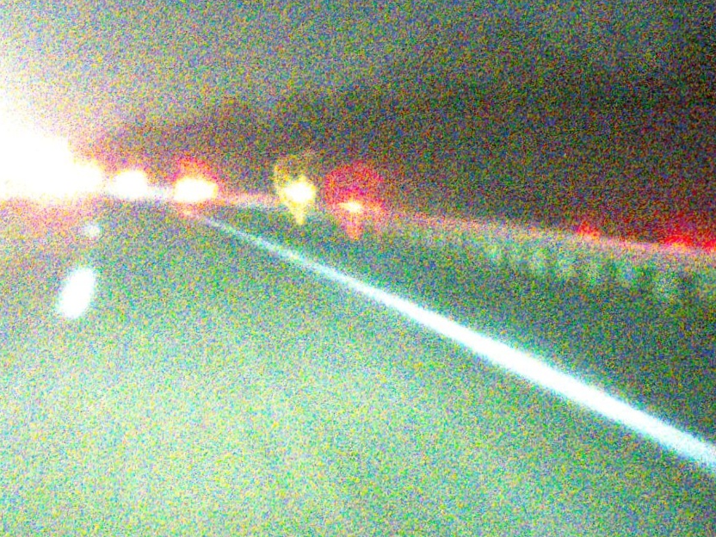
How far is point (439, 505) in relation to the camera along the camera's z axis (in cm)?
663

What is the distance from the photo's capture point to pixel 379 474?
720cm

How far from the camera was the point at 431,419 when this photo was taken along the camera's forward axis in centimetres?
877

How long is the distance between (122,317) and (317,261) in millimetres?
9950

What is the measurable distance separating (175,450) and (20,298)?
354 inches

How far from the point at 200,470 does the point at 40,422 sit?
1.57m

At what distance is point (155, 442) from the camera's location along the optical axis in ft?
26.0

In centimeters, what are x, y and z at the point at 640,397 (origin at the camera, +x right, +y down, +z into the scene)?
(189, 82, 975)

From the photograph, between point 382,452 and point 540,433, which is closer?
point 382,452

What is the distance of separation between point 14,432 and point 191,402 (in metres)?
1.49

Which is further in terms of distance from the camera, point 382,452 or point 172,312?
point 172,312

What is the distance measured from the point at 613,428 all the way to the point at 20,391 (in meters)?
3.91

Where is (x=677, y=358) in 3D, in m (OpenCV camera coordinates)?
(2.60, 0.69, 11.86)

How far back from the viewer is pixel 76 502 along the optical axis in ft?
21.3

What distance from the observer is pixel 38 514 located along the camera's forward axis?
622 cm

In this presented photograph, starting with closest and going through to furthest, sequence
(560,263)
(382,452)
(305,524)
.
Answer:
(305,524), (382,452), (560,263)

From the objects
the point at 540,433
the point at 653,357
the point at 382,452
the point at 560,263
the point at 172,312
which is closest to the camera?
the point at 382,452

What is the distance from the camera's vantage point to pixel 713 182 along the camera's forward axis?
6600cm

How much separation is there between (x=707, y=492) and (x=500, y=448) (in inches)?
51.2

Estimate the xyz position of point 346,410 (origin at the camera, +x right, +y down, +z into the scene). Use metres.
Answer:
(-0.08, 0.89, 9.31)

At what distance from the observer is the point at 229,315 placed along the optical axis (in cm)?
1472

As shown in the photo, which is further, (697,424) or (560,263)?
(560,263)

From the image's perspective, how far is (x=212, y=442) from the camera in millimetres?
7997
